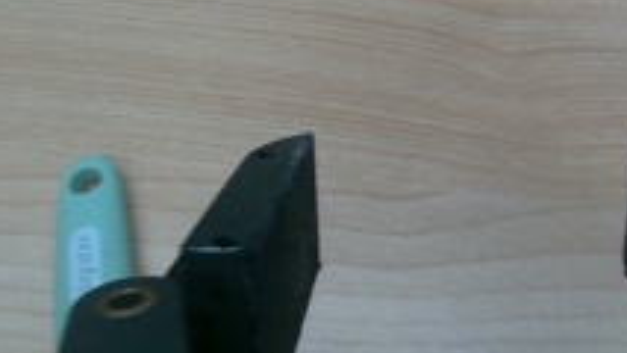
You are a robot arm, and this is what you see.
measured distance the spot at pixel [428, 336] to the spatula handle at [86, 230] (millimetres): 84
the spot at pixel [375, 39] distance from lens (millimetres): 190
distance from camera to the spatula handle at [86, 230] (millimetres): 162
